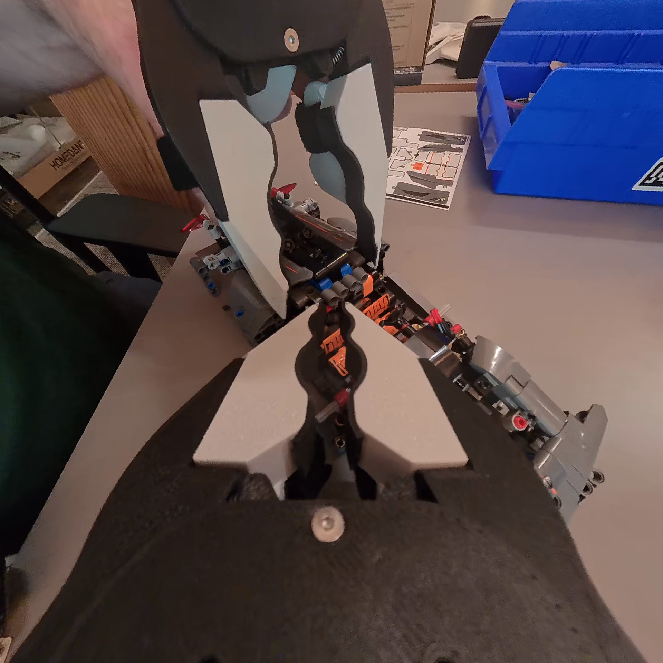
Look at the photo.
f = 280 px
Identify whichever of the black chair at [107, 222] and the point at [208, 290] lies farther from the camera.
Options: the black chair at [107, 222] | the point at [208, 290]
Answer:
the black chair at [107, 222]
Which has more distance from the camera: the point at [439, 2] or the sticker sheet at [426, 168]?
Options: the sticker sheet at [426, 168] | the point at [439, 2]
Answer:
the point at [439, 2]
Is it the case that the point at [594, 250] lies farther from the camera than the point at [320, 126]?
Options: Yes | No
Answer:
Yes
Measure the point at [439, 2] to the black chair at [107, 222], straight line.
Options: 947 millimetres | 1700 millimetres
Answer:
947 millimetres
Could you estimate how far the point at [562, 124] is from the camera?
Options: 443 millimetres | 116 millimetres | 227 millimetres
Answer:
227 millimetres
